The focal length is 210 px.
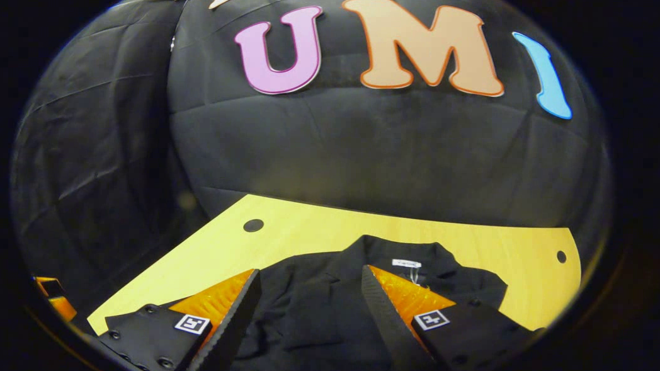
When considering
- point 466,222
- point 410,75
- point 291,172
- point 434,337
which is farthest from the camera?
point 291,172

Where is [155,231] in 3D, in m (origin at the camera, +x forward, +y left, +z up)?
(0.624, 0.729, -0.204)

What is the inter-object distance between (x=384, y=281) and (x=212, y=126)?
74.2 cm

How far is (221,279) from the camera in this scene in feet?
0.984

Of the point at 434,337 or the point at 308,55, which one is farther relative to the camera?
the point at 308,55

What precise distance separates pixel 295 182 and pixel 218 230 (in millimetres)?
279

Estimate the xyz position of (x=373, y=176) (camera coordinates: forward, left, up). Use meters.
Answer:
(0.528, -0.114, 0.028)

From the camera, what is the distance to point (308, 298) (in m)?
0.245

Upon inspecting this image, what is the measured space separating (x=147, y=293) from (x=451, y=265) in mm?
572

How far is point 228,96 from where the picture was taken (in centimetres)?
55.6

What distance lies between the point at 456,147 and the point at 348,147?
10.65 inches

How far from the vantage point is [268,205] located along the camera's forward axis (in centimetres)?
55.4

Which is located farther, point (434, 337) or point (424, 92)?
point (424, 92)

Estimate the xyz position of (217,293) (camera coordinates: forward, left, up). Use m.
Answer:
(0.091, 0.064, -0.071)

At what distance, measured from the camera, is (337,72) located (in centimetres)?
43.8

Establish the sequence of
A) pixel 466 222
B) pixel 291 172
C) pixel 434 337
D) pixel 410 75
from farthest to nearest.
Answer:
pixel 291 172 → pixel 466 222 → pixel 410 75 → pixel 434 337

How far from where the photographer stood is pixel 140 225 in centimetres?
55.1

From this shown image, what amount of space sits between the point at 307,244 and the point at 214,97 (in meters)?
0.616

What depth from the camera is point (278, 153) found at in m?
0.596

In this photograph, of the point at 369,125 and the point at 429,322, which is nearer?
the point at 429,322

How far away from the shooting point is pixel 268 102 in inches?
21.02

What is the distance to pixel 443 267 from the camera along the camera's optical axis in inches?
10.87

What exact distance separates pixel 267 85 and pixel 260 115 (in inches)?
4.12
